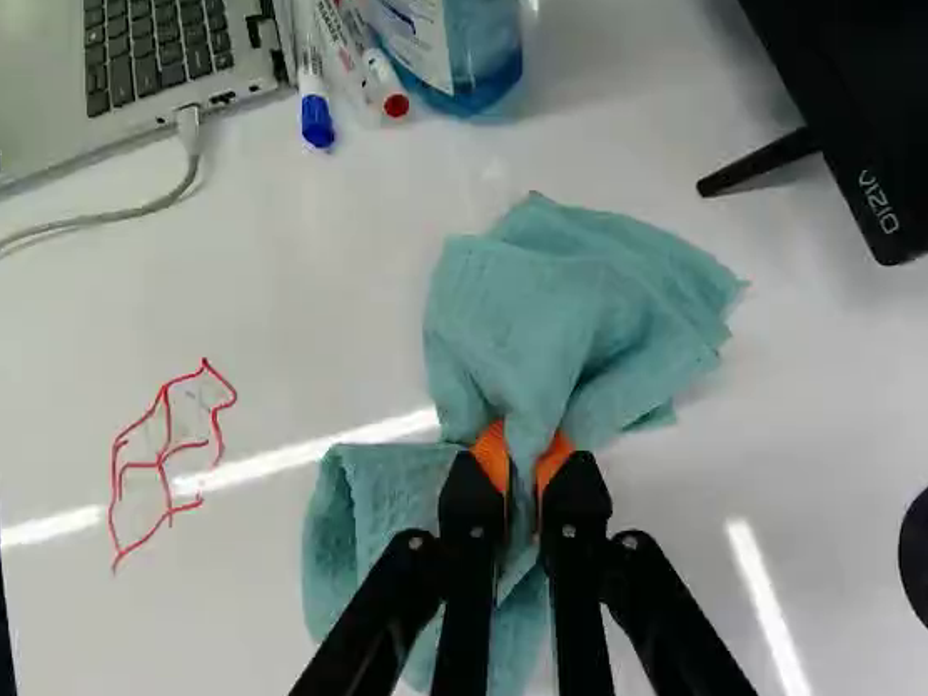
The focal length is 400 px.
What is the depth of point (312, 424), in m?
0.219
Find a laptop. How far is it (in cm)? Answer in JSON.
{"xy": [89, 47], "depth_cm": 25.9}
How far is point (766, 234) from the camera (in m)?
0.235
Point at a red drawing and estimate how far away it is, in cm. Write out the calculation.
Position in the image: (181, 423)
Edge pixels: (108, 526), (232, 386)
Apparent span = sqrt((232 - 108)**2 + (526 - 386)**2) = 187 px
Real span ~ 9.9 cm
Depth = focal length * real span / apparent span = 400 * 9.9 / 187 = 21.2 cm
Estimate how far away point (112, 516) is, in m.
0.212
